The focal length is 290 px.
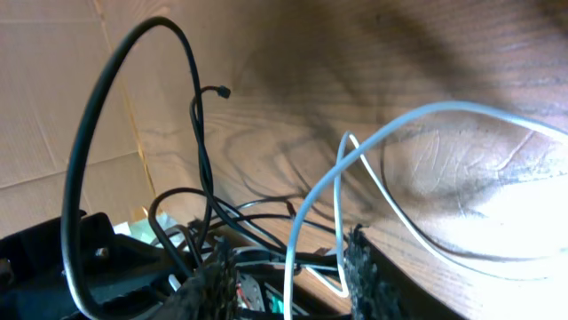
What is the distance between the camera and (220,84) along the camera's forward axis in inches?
14.24

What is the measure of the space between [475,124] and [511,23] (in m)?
0.049

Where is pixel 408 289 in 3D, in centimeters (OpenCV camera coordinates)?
(2.7, 2.8, 6.2)

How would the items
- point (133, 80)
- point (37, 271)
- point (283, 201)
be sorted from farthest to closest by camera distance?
1. point (133, 80)
2. point (283, 201)
3. point (37, 271)

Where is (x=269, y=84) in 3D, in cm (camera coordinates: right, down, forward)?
(-1.2, -7.3, 28.2)

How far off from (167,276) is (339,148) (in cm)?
15.1

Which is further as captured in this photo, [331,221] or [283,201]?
[283,201]

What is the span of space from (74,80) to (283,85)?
765mm

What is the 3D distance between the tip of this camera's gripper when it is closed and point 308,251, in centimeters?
23.2

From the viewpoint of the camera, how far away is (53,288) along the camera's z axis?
0.138 meters

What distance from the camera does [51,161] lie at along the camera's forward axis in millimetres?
752

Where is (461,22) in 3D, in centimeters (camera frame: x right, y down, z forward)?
(9.0, -6.8, 14.3)

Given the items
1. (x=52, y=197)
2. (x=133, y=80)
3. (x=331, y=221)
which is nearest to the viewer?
(x=331, y=221)

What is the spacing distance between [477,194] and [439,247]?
4.8cm

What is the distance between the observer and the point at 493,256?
164 mm

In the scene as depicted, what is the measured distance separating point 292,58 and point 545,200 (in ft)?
0.630

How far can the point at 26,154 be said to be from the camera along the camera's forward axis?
28.39 inches

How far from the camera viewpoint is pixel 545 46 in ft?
0.401

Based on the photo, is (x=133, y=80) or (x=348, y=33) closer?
(x=348, y=33)

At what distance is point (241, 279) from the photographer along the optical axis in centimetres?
42.7

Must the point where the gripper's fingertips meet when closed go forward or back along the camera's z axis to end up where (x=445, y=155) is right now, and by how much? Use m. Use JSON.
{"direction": "forward", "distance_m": 0.074}

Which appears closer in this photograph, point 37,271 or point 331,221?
point 37,271

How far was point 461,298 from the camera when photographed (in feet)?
0.614

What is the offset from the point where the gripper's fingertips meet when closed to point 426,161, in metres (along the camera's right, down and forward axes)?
(0.091, -0.033, 0.084)

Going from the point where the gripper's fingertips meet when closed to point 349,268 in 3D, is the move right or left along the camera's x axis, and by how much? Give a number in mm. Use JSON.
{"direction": "right", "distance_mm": 18}

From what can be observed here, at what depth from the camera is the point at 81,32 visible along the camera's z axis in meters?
0.768

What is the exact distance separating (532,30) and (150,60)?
581 millimetres
